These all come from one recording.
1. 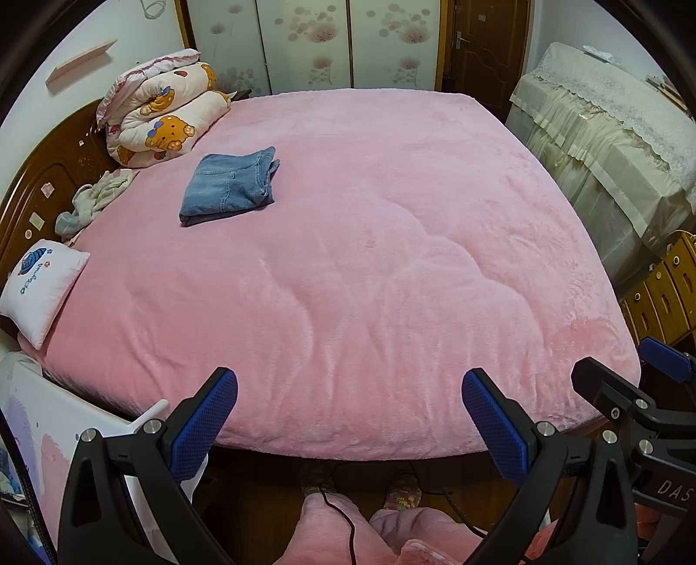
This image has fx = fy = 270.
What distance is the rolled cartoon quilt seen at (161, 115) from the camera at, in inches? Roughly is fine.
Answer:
31 inches
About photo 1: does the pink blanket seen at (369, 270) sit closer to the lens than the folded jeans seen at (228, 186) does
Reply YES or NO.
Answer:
YES
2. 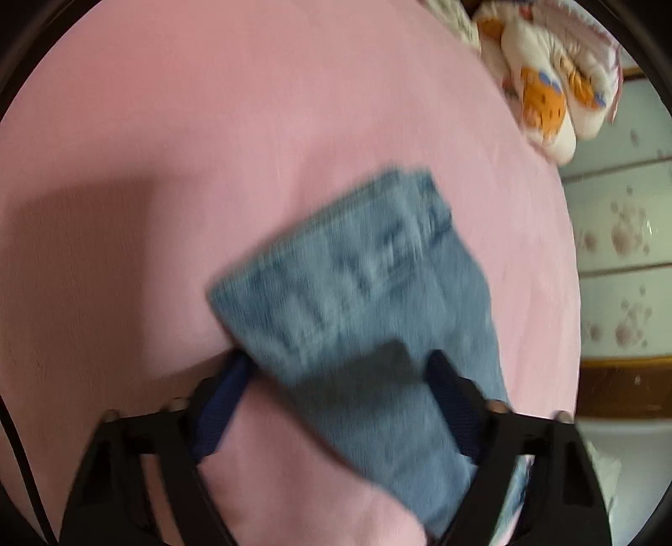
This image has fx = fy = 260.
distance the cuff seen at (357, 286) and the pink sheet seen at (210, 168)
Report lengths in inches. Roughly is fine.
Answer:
3 inches
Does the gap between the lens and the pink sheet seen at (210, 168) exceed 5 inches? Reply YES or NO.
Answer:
NO
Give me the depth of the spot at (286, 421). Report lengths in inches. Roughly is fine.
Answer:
4 inches
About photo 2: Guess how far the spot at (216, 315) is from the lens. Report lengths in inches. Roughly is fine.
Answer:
4 inches
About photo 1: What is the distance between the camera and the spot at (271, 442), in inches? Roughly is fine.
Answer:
15 inches
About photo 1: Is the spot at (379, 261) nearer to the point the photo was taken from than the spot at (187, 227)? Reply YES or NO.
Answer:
YES
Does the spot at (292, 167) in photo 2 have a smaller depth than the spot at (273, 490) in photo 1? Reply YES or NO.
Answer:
YES
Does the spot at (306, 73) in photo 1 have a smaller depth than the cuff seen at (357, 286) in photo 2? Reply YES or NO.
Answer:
NO
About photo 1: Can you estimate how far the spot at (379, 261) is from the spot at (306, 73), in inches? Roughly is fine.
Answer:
80 inches
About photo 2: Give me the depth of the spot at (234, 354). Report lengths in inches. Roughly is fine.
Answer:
4 inches
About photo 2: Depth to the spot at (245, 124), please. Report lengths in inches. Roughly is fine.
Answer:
4 inches
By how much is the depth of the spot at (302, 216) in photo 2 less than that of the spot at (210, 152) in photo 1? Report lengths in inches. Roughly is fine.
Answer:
30 inches
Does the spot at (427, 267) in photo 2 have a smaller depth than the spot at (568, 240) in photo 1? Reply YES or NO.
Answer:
YES
